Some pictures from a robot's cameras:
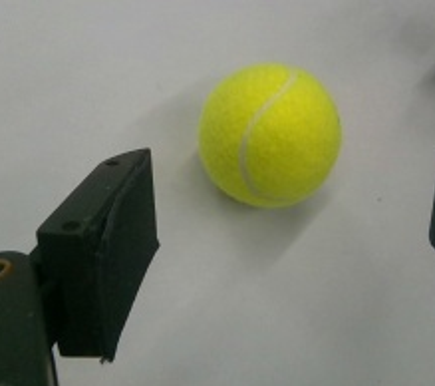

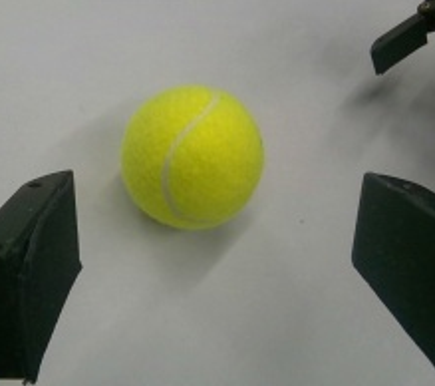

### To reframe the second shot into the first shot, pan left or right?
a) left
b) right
a)

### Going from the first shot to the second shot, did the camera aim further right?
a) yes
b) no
a)

